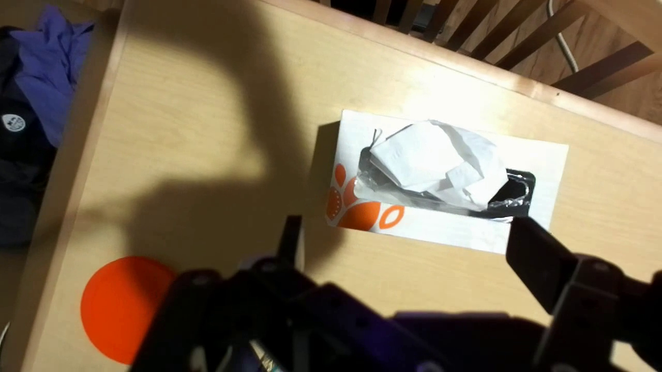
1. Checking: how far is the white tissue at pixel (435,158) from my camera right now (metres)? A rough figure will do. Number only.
0.34
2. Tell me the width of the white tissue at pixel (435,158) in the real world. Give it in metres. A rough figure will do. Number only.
0.06
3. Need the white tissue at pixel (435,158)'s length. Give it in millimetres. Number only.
122
